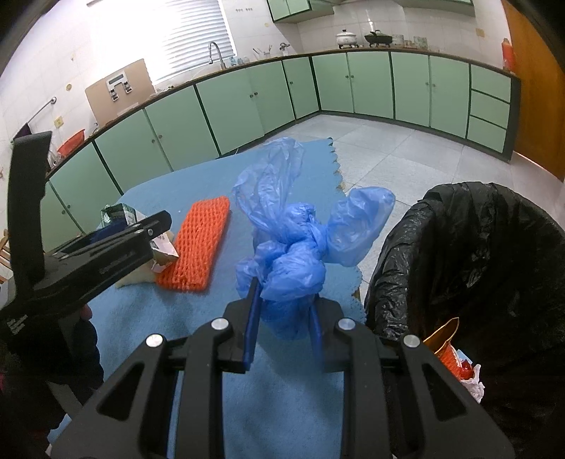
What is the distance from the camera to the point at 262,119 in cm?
174.3

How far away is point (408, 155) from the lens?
1219 mm

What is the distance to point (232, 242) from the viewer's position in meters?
0.241

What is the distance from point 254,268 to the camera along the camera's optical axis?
0.116m

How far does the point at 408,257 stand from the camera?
0.492 ft

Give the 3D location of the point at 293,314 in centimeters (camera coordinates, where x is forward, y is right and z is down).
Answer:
(10.7, 0.5, 4.3)

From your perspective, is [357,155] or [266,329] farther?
[357,155]

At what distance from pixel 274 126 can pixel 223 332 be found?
6.781 feet

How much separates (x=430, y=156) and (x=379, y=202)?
4.971 ft

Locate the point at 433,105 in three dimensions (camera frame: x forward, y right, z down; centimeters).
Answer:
(122.3, 120.5, -101.9)

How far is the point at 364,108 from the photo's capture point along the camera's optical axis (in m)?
1.752

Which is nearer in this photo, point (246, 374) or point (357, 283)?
point (246, 374)

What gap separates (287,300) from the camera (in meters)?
0.102

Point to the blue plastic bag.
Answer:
(297, 243)

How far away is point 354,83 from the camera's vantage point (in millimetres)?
1627

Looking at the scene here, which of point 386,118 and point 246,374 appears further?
point 386,118

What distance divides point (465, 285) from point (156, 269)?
1.331 feet

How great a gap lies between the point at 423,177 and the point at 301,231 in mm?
1246
